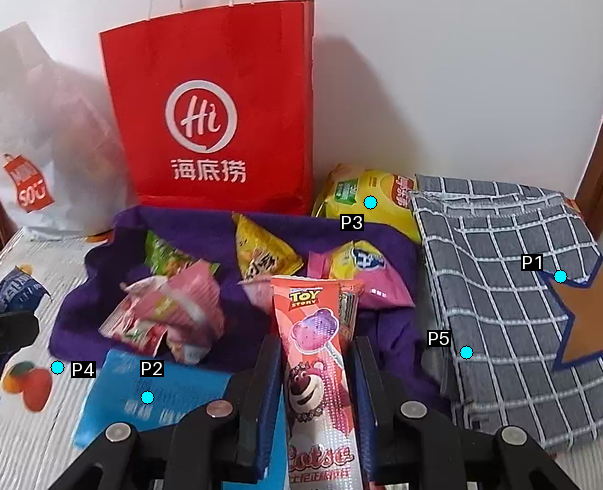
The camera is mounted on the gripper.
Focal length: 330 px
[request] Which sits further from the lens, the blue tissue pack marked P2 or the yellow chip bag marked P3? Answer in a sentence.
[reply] The more distant is the yellow chip bag.
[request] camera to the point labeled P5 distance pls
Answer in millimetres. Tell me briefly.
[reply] Maybe 232 millimeters.
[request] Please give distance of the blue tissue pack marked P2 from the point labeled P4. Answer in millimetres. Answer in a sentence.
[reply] I'd say 165 millimeters.
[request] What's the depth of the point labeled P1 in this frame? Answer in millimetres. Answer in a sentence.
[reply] The camera is 309 millimeters from the point labeled P1.
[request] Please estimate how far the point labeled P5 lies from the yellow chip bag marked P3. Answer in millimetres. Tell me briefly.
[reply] Just about 217 millimeters.
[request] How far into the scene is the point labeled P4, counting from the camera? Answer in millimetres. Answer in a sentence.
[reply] It's about 261 millimeters away.
